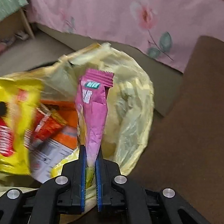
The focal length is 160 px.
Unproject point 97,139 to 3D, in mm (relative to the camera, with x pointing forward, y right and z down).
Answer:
(109, -10, 20)

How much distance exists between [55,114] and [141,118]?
122 millimetres

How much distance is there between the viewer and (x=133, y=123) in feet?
0.449

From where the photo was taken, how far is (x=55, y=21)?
35.26 inches

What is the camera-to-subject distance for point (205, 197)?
0.091m

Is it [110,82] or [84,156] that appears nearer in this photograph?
[84,156]

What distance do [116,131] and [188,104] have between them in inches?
3.06

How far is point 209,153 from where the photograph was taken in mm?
109

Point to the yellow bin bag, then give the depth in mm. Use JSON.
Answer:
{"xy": [129, 98], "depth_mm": 162}

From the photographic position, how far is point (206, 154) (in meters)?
0.109

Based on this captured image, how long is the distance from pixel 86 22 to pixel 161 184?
0.744 metres

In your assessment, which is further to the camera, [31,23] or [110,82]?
[31,23]

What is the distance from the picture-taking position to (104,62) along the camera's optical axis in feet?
0.611

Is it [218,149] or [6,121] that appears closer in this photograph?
[218,149]

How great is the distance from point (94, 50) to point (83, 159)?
0.157 metres

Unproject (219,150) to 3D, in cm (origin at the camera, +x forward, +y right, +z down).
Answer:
(11.0, 9.7, 3.3)

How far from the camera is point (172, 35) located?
1.231 feet

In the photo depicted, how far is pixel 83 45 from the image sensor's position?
2.772ft
